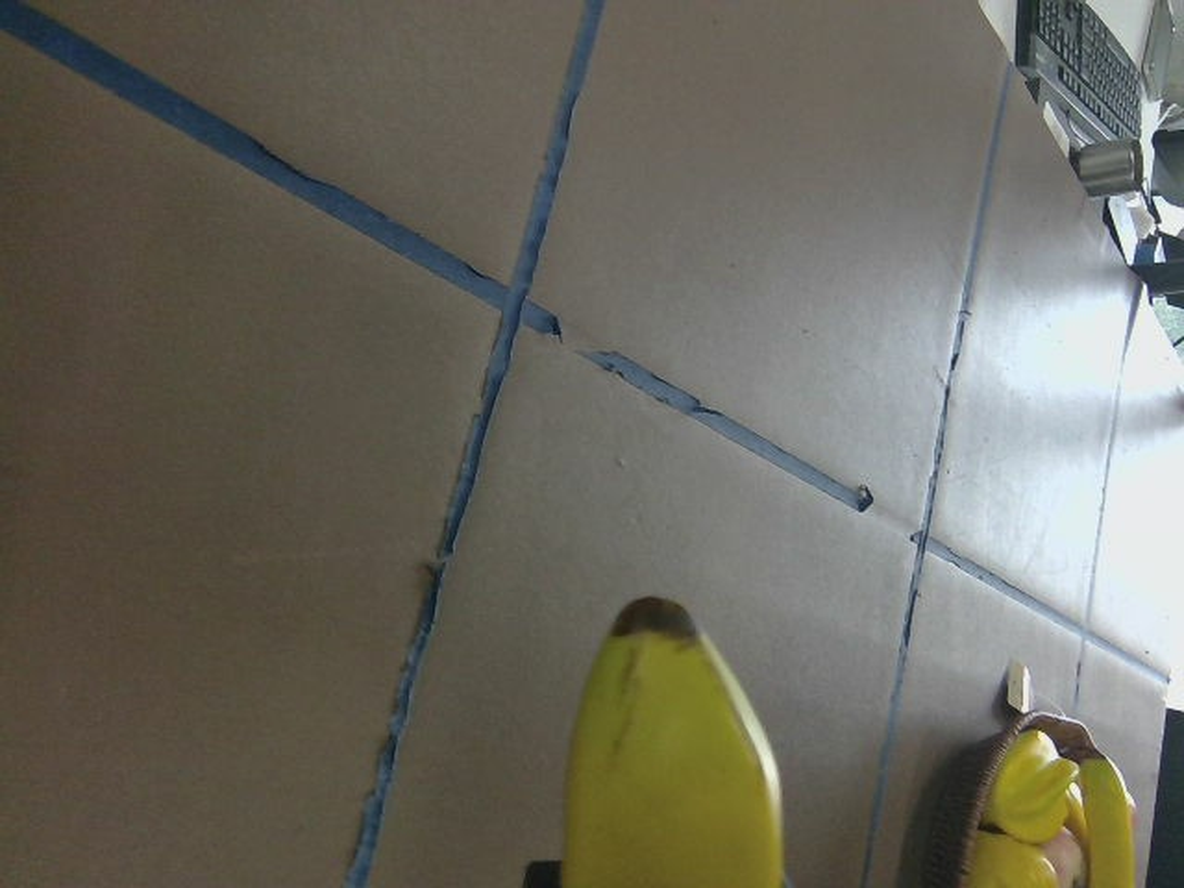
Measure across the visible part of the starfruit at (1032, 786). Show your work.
Actual size ~ 5.4 cm
Opposite edges: (997, 773), (1066, 800)
Apparent size = sqrt((1066 - 997)**2 + (800 - 773)**2) = 74 px
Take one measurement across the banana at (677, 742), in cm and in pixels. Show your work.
Actual size ~ 3.4 cm
Opposite edges: (572, 742), (766, 742)
Apparent size = 766 - 572 = 194 px
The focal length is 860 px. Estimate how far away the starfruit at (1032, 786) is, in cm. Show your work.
Depth = focal length * actual size / apparent size = 860 * 5.4 / 74 = 62.8 cm
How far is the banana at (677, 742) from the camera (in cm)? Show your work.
Depth = focal length * actual size / apparent size = 860 * 3.4 / 194 = 15.1 cm
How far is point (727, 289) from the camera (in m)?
0.44
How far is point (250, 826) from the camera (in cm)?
27.7
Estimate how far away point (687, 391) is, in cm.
42.2
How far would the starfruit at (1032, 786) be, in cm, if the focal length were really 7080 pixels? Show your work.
Depth = focal length * actual size / apparent size = 7080 * 5.4 / 74 = 516.6 cm
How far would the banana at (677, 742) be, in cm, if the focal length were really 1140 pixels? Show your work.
Depth = focal length * actual size / apparent size = 1140 * 3.4 / 194 = 20.0 cm
